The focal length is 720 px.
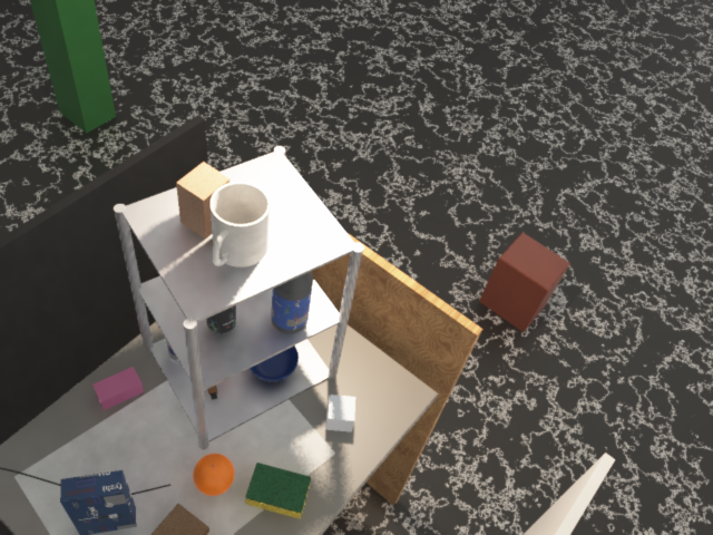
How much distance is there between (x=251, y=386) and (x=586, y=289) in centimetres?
174.0

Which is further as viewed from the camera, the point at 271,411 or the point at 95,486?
the point at 271,411

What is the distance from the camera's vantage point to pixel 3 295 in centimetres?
132.7

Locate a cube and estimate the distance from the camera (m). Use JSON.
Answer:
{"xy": [340, 412], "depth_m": 1.421}

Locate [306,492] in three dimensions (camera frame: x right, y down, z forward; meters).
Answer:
(-0.092, 0.417, 1.332)

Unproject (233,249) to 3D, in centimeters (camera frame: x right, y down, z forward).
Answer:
(-18.7, -2.8, 108.8)

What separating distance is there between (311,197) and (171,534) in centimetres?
64.4

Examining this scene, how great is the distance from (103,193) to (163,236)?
0.318 metres

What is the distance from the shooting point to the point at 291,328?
4.265 feet

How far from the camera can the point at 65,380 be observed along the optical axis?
5.443 ft

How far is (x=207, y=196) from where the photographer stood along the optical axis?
108.0cm

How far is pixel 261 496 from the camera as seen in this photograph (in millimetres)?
1316

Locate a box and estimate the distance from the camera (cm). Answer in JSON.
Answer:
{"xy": [198, 197], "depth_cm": 107.6}

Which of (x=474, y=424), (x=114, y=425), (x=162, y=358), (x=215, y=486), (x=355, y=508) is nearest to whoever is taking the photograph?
(x=215, y=486)

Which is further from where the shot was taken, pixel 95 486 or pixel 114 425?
pixel 114 425

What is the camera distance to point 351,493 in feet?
4.532

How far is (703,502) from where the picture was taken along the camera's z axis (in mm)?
2328

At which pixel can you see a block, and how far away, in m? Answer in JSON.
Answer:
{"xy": [118, 388], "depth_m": 1.412}

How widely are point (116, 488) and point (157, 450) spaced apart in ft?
0.750

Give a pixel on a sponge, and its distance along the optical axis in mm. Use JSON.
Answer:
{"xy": [277, 490], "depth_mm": 1326}

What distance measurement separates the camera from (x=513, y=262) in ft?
8.139
